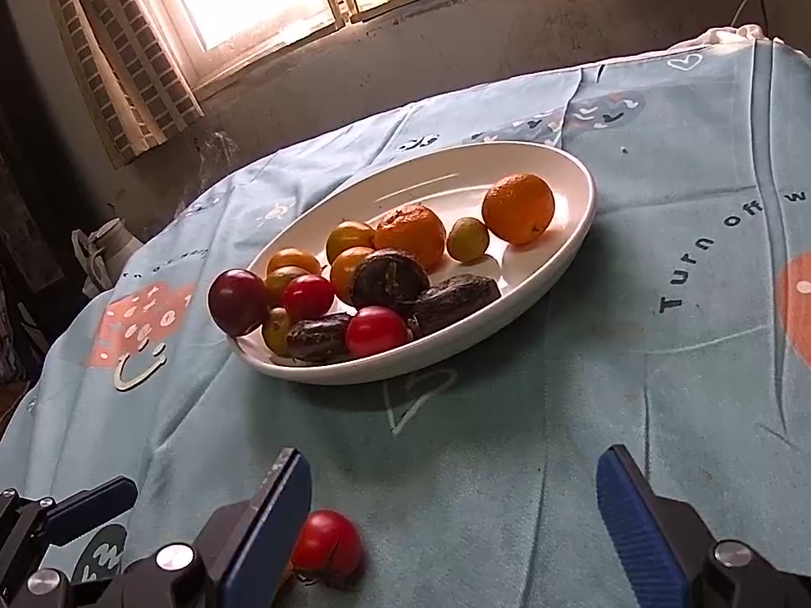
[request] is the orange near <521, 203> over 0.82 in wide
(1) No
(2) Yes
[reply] 2
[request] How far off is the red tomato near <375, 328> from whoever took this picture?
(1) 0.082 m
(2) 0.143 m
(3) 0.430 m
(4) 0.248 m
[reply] 4
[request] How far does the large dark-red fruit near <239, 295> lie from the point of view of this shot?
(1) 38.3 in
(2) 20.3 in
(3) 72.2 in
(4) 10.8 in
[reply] 4
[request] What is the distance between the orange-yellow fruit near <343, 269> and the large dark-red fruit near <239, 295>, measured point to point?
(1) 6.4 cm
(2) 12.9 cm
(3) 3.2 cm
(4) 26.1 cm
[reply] 1
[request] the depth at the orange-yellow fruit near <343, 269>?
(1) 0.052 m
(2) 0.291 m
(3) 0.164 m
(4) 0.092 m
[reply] 2
